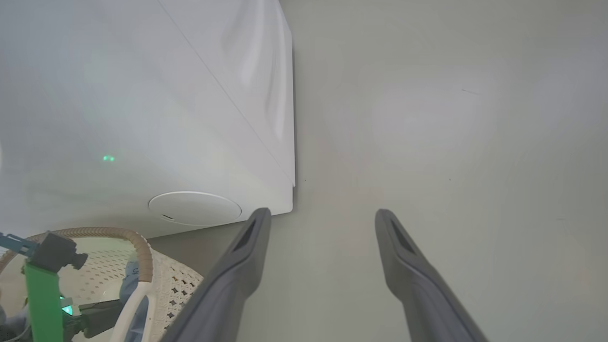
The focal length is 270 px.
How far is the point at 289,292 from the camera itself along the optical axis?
13.00 inches

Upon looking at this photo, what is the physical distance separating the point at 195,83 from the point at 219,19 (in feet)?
0.35

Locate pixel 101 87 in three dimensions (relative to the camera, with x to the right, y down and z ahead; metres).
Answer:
(-0.135, -0.056, 0.182)

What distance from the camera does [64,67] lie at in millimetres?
168

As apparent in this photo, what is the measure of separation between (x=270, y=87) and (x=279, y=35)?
0.19 m

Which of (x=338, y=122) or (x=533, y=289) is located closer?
(x=533, y=289)

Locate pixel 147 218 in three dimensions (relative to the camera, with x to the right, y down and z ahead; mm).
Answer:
(-205, 62, 347)

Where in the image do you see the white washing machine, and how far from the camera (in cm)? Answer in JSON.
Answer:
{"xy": [132, 114], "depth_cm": 20.2}

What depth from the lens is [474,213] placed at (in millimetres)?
305

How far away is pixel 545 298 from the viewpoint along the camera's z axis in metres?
0.24

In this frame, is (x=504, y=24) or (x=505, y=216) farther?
(x=504, y=24)

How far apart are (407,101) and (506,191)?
0.21 metres

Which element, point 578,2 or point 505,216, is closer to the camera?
point 505,216

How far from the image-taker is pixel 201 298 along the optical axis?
0.07 m

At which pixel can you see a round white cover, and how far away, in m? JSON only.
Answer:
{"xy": [195, 209], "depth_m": 0.330}

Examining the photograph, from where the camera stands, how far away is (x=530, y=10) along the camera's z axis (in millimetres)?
455

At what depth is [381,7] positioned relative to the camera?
0.61 m

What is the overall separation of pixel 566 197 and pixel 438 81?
250 mm

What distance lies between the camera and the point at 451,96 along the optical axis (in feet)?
1.35
